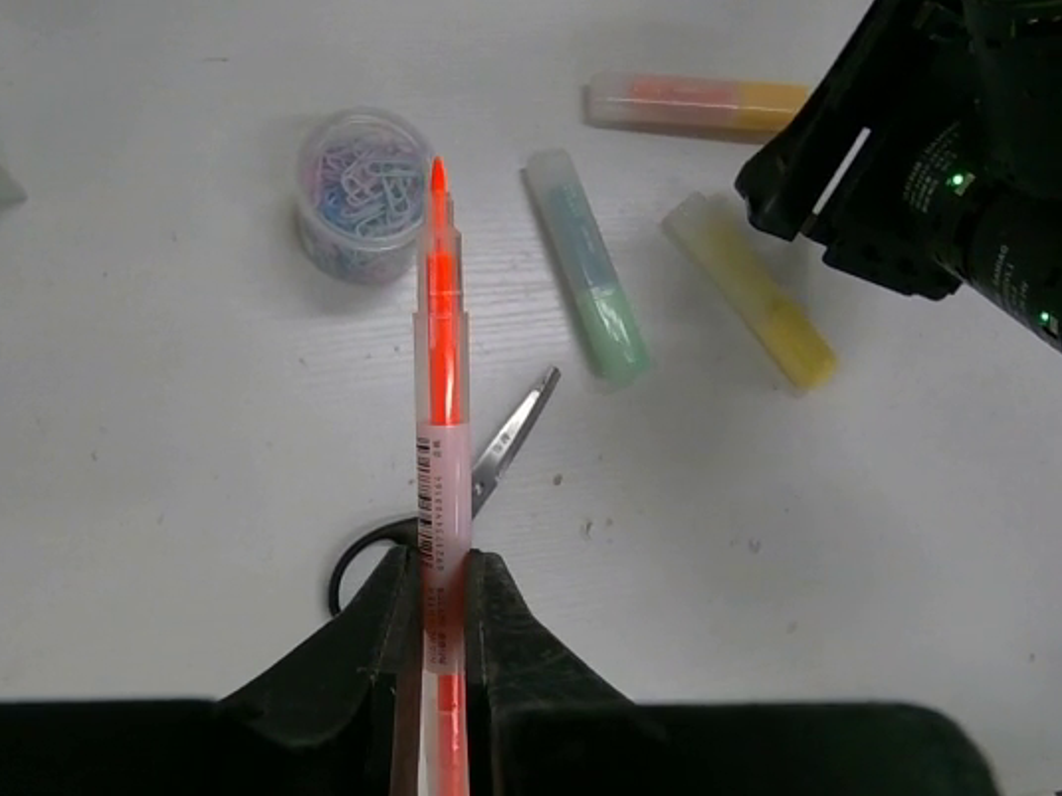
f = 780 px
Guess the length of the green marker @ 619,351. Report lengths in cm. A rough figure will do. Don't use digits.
twelve centimetres
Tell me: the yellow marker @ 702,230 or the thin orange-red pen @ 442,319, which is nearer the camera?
the thin orange-red pen
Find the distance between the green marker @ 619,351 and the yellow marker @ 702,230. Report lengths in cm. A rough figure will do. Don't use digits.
eight centimetres
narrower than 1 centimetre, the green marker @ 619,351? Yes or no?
no
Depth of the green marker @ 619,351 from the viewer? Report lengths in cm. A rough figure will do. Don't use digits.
thirty-seven centimetres
